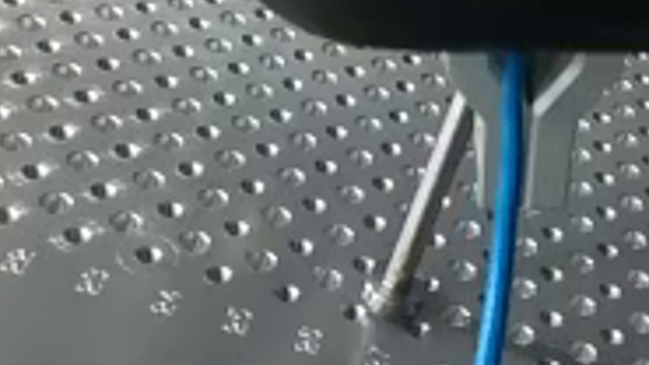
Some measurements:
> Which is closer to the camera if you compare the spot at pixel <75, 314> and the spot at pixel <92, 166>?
The spot at pixel <75, 314>.
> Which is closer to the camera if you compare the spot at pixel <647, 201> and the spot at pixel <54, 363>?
The spot at pixel <54, 363>.
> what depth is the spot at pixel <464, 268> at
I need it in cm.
Approximately 33.5 cm.
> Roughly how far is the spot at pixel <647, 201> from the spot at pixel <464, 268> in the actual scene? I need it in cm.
Approximately 8.8 cm.
